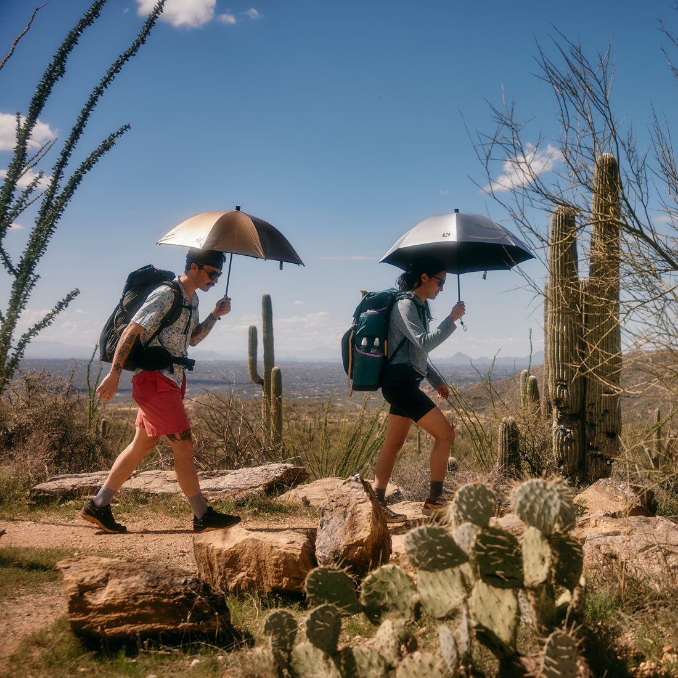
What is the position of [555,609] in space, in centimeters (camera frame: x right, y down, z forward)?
(86, 107, 210)

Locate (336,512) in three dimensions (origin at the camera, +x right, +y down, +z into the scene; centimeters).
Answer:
(-2, 110, 334)

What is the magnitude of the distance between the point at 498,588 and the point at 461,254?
3605mm

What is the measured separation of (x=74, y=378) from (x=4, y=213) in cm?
340

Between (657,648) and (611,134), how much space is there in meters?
2.95

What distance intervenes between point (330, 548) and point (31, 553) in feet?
7.38

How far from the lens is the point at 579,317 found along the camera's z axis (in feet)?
16.8

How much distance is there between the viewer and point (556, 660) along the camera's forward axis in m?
1.74

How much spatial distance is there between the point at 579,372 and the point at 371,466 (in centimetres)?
381

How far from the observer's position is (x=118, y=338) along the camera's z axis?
386 cm

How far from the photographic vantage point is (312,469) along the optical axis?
769cm

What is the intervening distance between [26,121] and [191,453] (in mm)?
4573

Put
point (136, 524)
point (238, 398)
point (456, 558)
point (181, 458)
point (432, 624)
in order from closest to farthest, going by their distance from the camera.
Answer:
point (456, 558)
point (432, 624)
point (181, 458)
point (136, 524)
point (238, 398)

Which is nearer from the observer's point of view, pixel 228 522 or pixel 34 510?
pixel 228 522

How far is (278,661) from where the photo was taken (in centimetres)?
215

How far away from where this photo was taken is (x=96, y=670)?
2355 mm

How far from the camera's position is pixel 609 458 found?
542 cm

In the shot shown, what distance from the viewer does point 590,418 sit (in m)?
5.38

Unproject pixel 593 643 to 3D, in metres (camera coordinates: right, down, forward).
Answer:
(1.13, 1.35, 2.34)

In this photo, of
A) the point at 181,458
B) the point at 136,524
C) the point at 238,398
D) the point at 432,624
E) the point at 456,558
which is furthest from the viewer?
the point at 238,398

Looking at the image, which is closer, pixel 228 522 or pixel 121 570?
pixel 121 570

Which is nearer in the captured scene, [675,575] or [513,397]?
[675,575]

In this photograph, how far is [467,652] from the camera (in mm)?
1927
